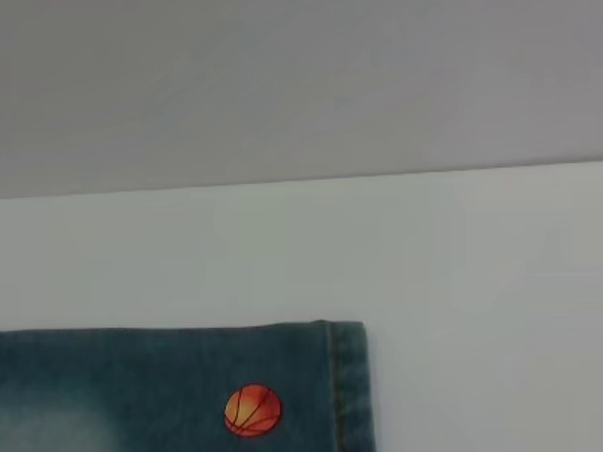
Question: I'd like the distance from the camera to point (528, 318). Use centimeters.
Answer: 41.7 cm.

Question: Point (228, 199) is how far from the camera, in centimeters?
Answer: 53.1 cm.

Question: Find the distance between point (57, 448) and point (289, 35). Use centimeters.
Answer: 22.4 cm.

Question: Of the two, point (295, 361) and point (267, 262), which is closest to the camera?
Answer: Point (295, 361).

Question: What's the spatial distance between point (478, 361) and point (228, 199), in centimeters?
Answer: 19.1 cm.

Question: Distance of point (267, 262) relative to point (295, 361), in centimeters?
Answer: 9.1 cm.

